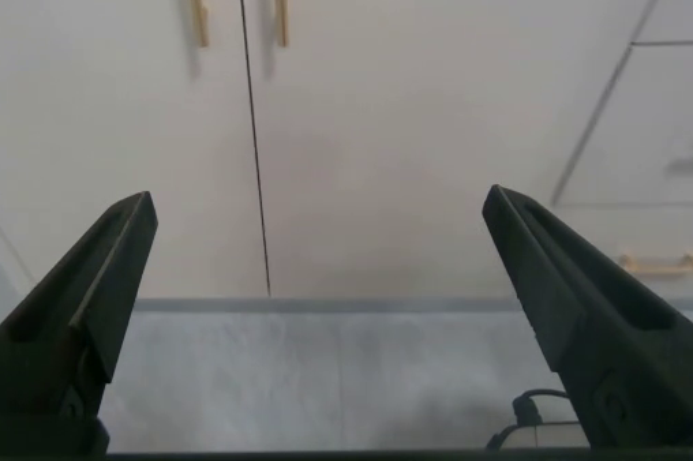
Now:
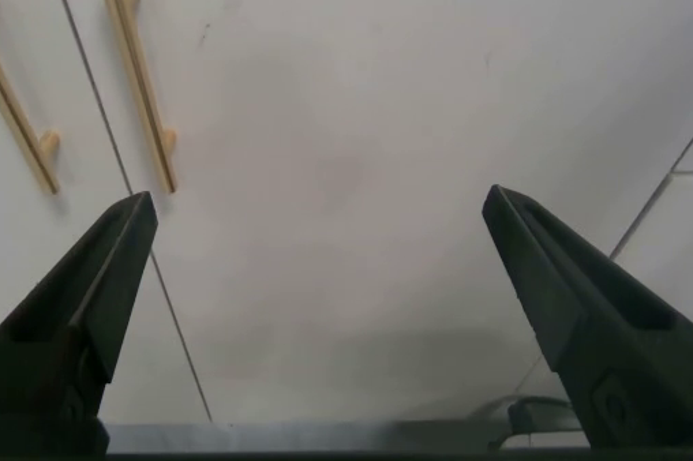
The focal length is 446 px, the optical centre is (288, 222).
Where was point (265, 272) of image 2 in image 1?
[332, 126]
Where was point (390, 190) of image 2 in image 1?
[425, 53]
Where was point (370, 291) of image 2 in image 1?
[405, 148]
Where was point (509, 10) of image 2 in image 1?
out of view
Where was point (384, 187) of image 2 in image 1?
[421, 51]
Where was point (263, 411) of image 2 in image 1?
[310, 284]
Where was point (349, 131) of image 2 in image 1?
[402, 4]
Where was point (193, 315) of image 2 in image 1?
[273, 170]
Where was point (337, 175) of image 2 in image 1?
[391, 39]
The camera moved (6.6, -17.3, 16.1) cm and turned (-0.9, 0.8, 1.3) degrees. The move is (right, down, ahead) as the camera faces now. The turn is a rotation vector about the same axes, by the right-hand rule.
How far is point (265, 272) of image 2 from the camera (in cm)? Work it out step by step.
In image 1: (332, 126)
Lens distortion: small
Corrected for the turn = (332, 126) rotated by (0.9, -0.8, -1.3) degrees = (324, 118)
Disparity in y = 118 - 272 = -154 px
Pixels from centre = 118 - 222 = -104 px
Depth = (focal length * move down - pixels from centre * move ahead) / disparity = (446 * (-17.3) - (-104) * 16.1) / (-154) = (-7715.8 - (-1674.4)) / (-154) = -6041.4 / (-154) = 39.2 cm
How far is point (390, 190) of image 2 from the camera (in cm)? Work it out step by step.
In image 1: (425, 53)
Lens distortion: small
Corrected for the turn = (425, 53) rotated by (0.9, -0.8, -1.3) degrees = (415, 43)
Disparity in y = 43 - 190 = -147 px
Pixels from centre = 43 - 222 = -179 px
Depth = (focal length * move down - pixels from centre * move ahead) / disparity = (446 * (-17.3) - (-179) * 16.1) / (-147) = (-7715.8 - (-2881.9)) / (-147) = -4833.9 / (-147) = 32.9 cm
